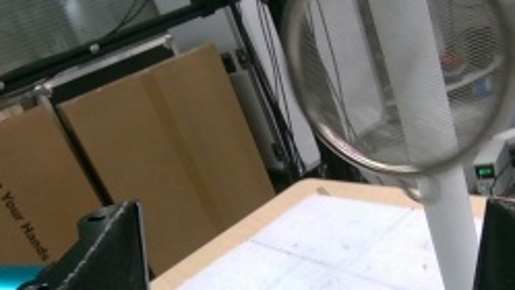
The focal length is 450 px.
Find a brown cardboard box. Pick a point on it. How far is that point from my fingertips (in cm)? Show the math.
Where the fingertips would meet: pixel (299, 235), depth: about 11.2 cm
Brown cardboard box: pixel (160, 127), depth: about 196.1 cm
Forward = object depth - fingertip depth = 196.1 - 11.2 = 184.9 cm
Right of the fingertips: about -46.2 cm
Down from the fingertips: about -36.0 cm
Straight-line distance = sqrt(forward^2 + right^2 + down^2) = sqrt(184.9^2 + (-46.2)^2 + (-36.0)^2) = 194.0 cm
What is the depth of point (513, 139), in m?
1.724
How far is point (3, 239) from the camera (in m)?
1.755
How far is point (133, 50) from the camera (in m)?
2.115
